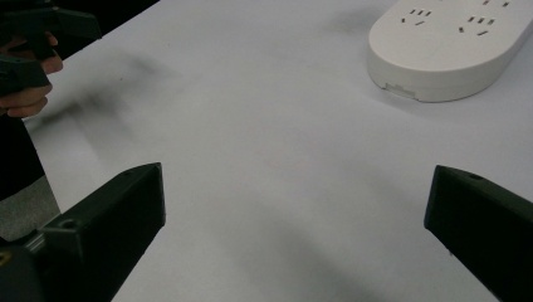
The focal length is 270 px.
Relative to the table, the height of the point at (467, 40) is 1.2 inches.
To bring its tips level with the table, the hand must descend 3.1 inches.
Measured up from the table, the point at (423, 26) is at 1.2 inches.
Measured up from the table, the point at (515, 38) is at 1.2 inches.
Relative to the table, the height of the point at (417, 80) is 0.9 inches.
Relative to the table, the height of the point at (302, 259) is 0.0 inches.
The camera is 6.7 inches above the table.
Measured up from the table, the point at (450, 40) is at 1.2 inches.
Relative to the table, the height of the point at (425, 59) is 1.2 inches.
